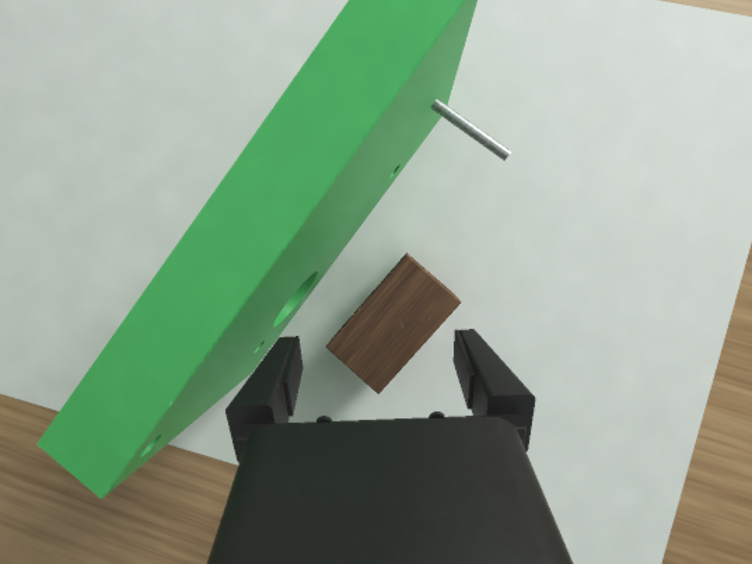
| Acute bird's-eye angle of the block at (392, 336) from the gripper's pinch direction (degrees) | 47 |
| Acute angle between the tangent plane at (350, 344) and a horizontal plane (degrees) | 0 |
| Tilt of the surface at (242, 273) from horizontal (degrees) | 0 |
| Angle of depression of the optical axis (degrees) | 83 |
